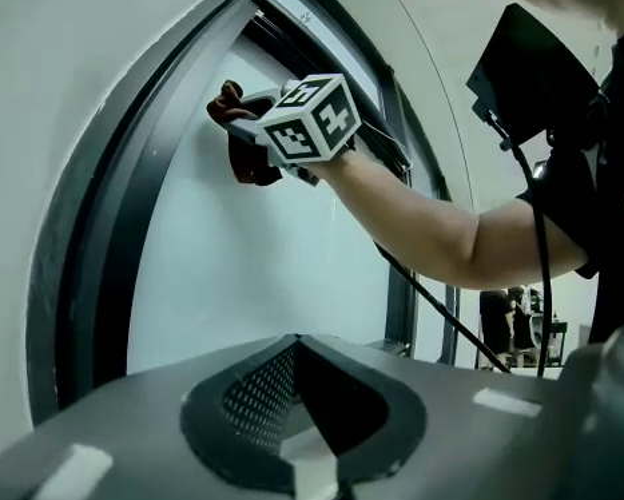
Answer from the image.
By my estimate, the point at 293,229 is forty-three centimetres from the camera.
Between the point at 380,356 and the point at 446,91, the one that comes first in depth is the point at 380,356.
The photo places the point at 289,210 at a depth of forty-three centimetres.
Of the point at 140,356 and the point at 385,159, the one sitting further away is the point at 385,159.
